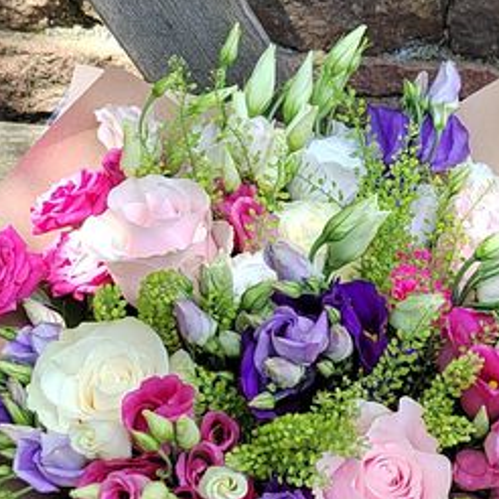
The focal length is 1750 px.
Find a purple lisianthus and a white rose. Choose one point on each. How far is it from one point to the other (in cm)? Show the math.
Purple lisianthus: at (282, 358), depth ≈ 79.1 cm
White rose: at (94, 382), depth ≈ 80.2 cm
Difference in the image plane ≈ 8.8 cm
Depth difference = 80.2 − 79.1 = 1.1 cm
Total distance = √(difference in the image plane² + depth difference²) = √(8.8² + 1.1²) = 8.9 cm
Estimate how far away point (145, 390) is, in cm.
78.1
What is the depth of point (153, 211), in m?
0.842
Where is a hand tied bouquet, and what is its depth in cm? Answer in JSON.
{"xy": [311, 388], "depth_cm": 81.3}
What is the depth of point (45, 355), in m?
0.815
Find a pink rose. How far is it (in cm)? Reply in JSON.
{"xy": [388, 483], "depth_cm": 78.0}
